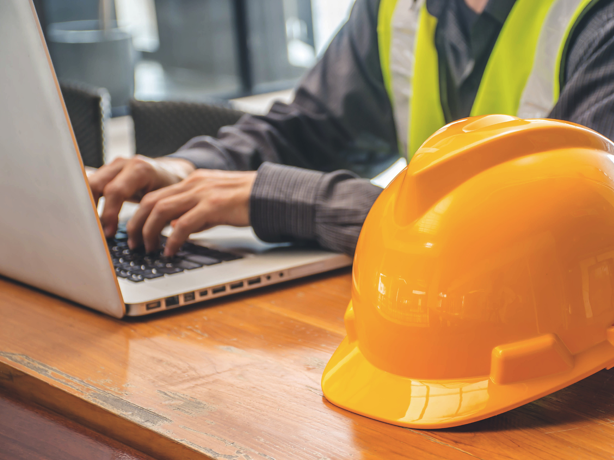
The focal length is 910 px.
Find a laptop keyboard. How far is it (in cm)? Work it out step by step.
Location: (156, 260)
Opposite edges: (111, 256), (242, 257)
Span in pixels = √((242 − 111)² + (257 − 256)²) = 131 px
Actual span ≈ 12.8 cm
Distance from the camera = focal length × actual span ÷ span in pixels = 910 × 12.8 ÷ 131 = 88.9 cm
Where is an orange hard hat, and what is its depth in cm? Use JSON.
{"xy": [500, 275], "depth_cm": 62.3}
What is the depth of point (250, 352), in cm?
74.5
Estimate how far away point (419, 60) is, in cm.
117.6
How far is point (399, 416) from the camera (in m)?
0.648
